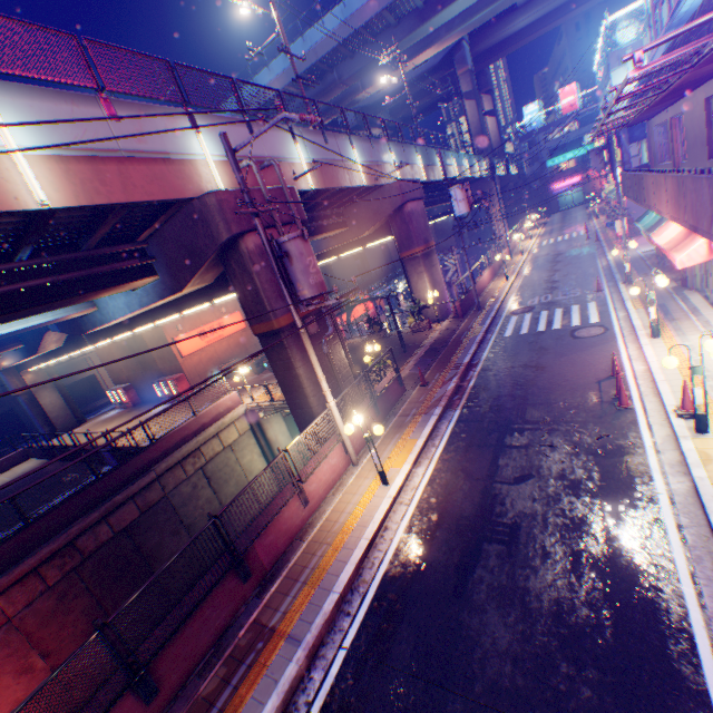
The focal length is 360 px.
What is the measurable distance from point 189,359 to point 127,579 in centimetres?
1566

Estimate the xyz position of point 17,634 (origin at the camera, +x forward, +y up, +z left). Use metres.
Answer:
(12.32, -9.61, 11.72)

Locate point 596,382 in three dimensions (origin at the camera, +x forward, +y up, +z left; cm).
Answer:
(1163, -85, -783)

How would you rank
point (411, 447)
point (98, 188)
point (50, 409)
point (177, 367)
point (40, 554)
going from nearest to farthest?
point (98, 188) → point (411, 447) → point (40, 554) → point (177, 367) → point (50, 409)

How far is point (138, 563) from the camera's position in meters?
15.6

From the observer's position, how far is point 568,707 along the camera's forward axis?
4.79 meters

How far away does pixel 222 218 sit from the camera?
10.7 metres

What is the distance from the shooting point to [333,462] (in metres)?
11.0

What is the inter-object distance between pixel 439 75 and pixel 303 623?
58.3 m

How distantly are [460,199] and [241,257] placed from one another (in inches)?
572

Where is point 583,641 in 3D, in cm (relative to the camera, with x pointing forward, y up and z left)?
(541, -432, -344)

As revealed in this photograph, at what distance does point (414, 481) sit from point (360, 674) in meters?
4.75

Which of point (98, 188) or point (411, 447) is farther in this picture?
point (411, 447)

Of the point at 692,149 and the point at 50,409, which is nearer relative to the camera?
the point at 692,149

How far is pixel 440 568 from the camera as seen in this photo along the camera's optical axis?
24.1ft

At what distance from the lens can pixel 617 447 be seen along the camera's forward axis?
28.7 ft

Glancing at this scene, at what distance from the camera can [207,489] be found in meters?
18.7

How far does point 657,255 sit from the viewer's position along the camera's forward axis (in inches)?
721

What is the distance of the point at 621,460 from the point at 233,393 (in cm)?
1836

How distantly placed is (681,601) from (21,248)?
1543cm

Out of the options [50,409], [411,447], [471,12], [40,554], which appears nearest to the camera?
[411,447]

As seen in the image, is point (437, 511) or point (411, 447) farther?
point (411, 447)

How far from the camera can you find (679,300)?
1474cm
